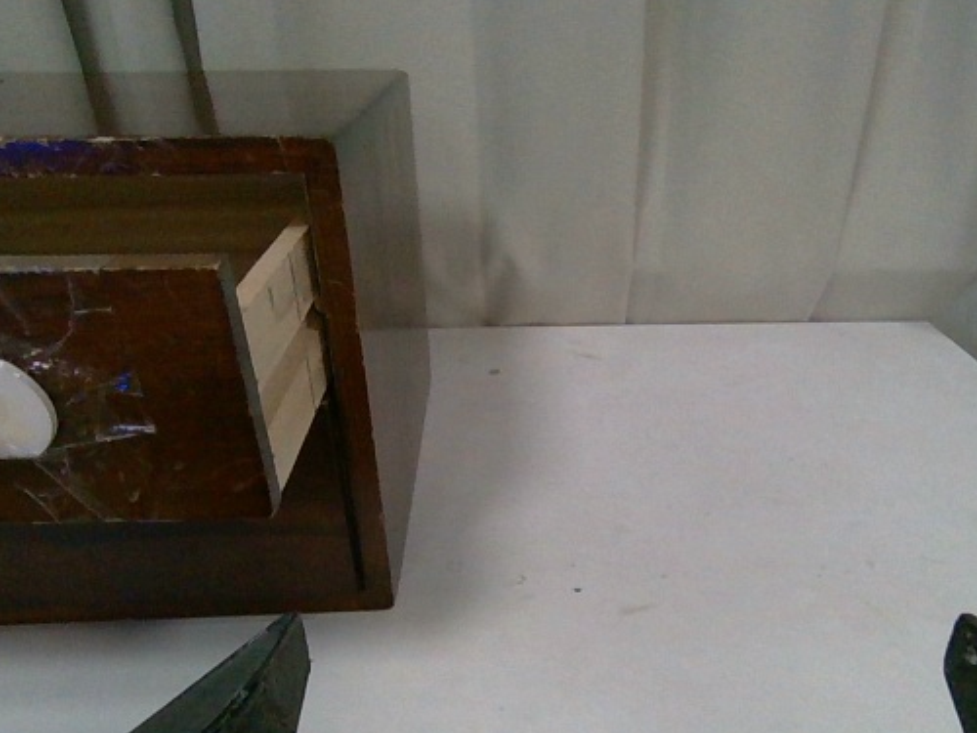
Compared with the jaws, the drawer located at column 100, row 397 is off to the left.
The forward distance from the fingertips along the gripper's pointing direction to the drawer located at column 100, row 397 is 4.5 in.
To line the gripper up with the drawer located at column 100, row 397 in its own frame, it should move 5.1 in to the left and 0.8 in down.
